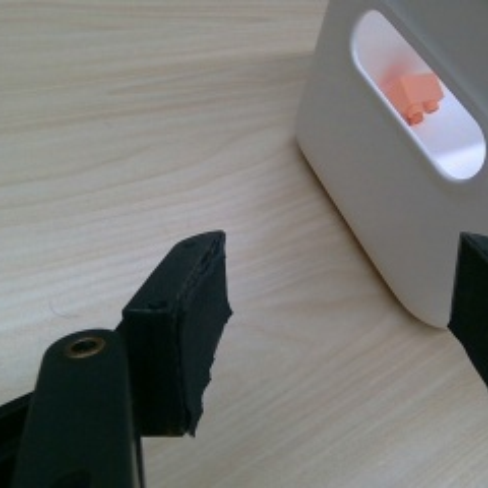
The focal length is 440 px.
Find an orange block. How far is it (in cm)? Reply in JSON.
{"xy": [413, 94], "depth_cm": 28.8}
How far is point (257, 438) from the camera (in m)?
0.183
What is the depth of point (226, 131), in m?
0.273
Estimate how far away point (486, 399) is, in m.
0.222
